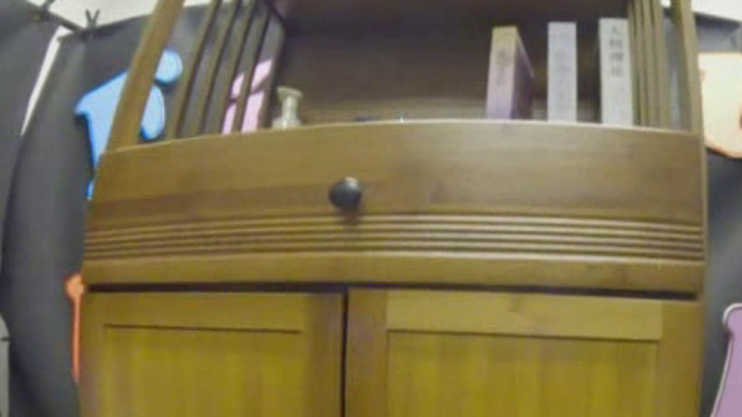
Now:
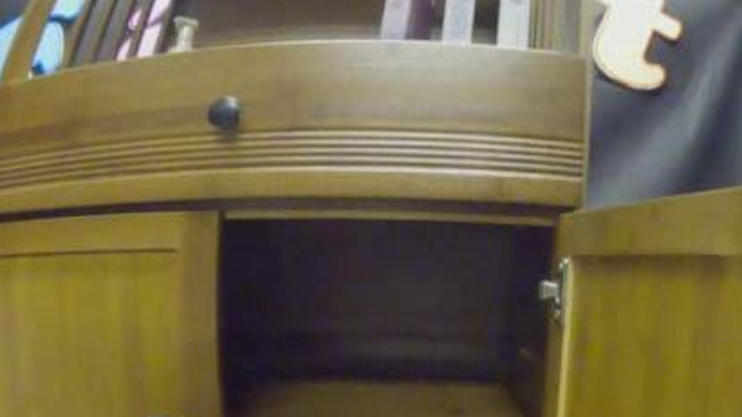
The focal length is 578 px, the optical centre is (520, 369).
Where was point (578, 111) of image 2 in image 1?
[695, 191]
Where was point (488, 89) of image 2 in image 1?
[605, 171]
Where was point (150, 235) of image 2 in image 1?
[273, 315]
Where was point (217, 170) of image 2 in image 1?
[341, 253]
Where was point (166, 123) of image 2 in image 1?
[286, 202]
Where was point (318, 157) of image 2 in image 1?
[443, 243]
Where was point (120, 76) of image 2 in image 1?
[233, 149]
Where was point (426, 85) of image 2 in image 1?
[544, 168]
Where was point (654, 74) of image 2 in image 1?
out of view
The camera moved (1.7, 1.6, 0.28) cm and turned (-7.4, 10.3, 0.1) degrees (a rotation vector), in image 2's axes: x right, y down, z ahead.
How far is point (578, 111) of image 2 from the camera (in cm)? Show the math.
In image 1: (695, 191)
Lens distortion: too large to triangulate
Depth ≈ 38.1 cm
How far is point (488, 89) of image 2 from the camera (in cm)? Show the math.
In image 1: (605, 171)
Lens distortion: too large to triangulate
Depth ≈ 36.4 cm
